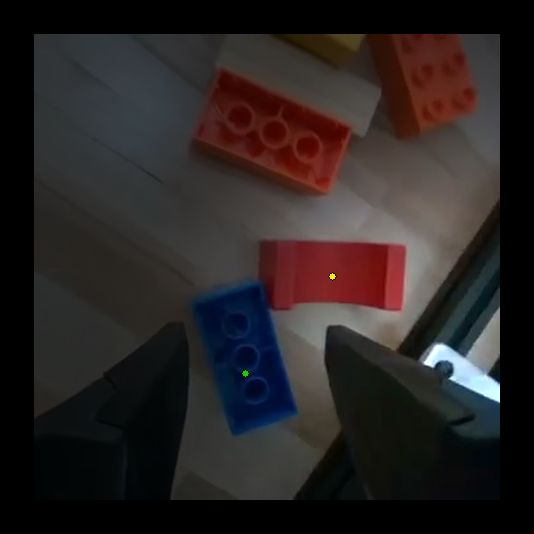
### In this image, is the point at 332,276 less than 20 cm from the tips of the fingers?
yes

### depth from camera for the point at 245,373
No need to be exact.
19 cm

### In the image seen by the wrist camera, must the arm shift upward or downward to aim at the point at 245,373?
down

